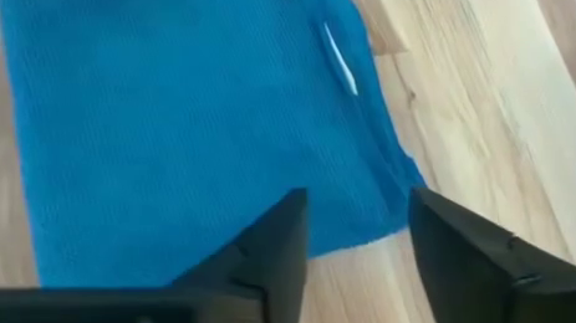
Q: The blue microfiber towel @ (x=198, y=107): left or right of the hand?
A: Hmm, left.
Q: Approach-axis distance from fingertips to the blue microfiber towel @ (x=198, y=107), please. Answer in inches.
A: Approximately 2.5 in.
